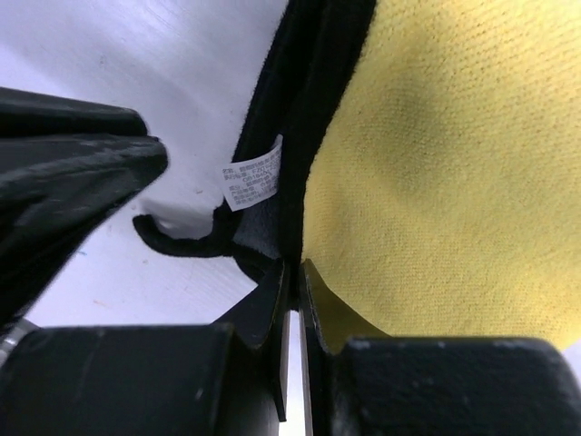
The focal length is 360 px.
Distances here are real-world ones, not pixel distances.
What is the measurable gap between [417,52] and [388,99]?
15 millimetres

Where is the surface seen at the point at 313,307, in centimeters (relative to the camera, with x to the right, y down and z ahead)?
(0.4, 2.2, 9.2)

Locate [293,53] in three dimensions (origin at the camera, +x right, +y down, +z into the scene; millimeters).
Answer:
(-1, -54, 112)

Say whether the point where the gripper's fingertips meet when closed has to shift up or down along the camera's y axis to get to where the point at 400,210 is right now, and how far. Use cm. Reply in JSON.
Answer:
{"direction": "up", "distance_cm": 2.3}

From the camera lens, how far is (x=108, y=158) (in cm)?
8.0

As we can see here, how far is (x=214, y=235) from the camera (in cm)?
16.3

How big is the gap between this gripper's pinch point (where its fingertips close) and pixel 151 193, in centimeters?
7.4

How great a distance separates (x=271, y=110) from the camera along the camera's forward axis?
12.0 centimetres

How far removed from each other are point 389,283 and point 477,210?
0.148 feet

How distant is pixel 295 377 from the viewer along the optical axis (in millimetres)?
205

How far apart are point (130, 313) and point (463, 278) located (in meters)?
0.181

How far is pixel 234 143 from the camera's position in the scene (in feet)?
0.473

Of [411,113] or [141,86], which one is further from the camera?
[141,86]

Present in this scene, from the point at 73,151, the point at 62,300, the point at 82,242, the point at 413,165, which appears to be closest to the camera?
the point at 73,151

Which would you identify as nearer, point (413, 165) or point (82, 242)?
point (82, 242)

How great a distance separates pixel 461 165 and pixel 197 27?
10.1cm

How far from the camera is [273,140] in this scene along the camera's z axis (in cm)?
12.5

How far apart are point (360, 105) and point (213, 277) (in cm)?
11.5

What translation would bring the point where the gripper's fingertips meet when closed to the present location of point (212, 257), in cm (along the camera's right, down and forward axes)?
(-4.0, -0.1, 2.5)

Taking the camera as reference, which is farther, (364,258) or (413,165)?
(364,258)

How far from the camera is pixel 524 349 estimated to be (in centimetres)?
3.3

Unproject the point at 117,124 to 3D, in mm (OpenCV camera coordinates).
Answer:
(-45, -25, 89)

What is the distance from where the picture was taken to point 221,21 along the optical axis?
0.122m

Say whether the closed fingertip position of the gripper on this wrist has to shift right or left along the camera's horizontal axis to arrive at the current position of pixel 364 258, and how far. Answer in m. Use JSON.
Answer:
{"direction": "right", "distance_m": 0.028}

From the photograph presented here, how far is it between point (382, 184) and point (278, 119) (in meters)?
0.043

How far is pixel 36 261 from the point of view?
0.086 meters

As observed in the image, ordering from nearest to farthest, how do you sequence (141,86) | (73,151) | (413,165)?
(73,151), (413,165), (141,86)
